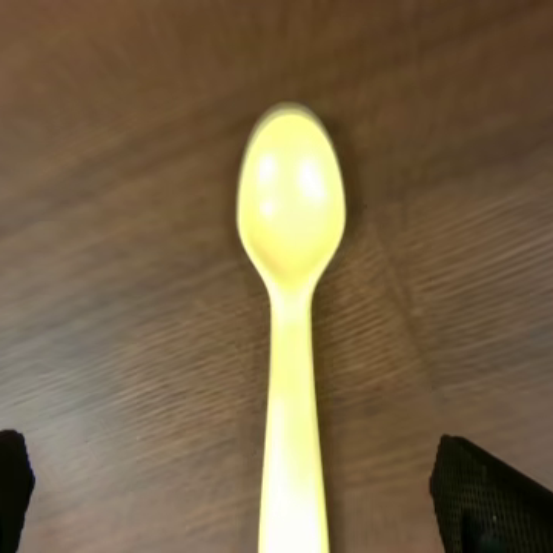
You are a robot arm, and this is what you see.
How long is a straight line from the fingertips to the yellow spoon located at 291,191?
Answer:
That's about 8.8cm.
